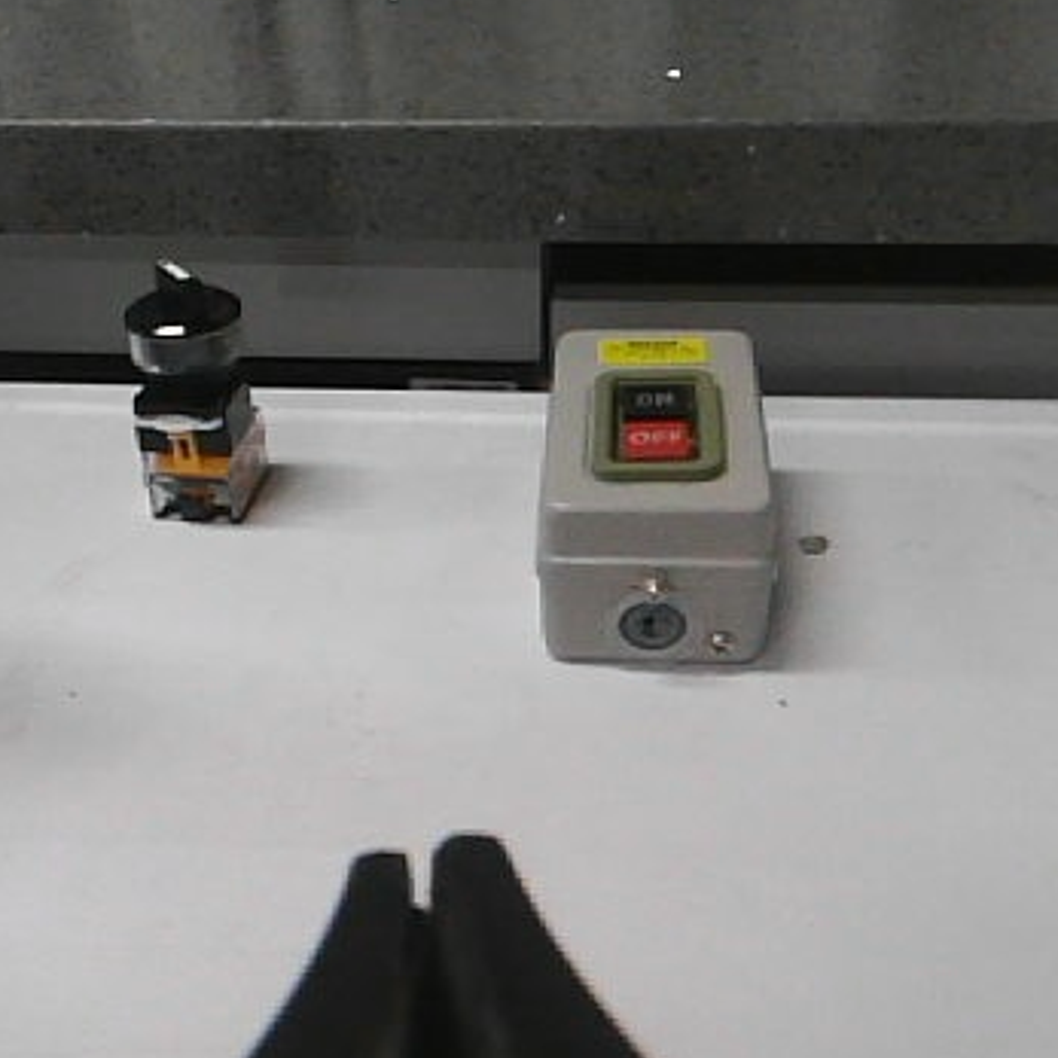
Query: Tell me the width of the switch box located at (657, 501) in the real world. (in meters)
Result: 0.056 m
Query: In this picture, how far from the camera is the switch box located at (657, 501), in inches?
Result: 14.3 in
